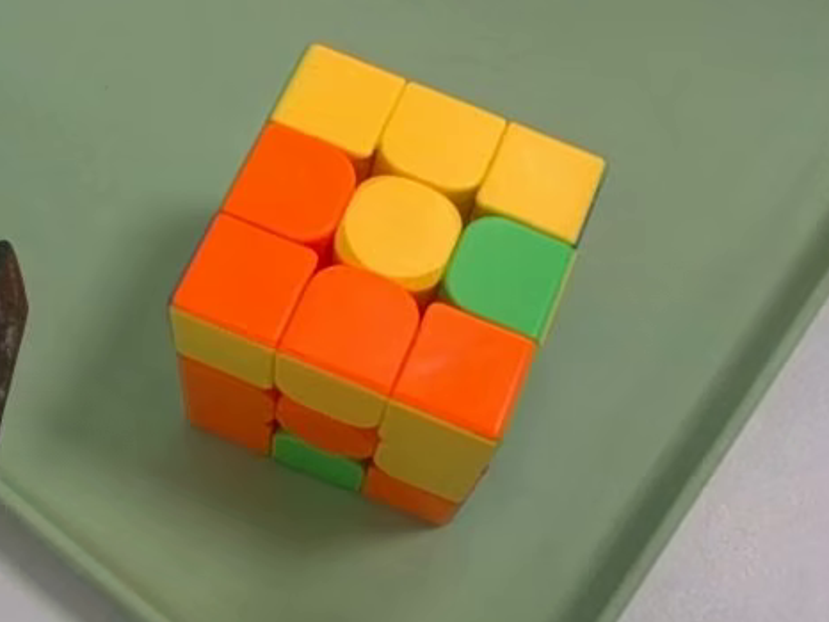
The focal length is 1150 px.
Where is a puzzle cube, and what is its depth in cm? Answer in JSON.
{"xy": [365, 304], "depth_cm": 17.7}
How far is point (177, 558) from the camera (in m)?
0.214
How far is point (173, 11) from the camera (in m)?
0.263
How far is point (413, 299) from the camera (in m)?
0.179
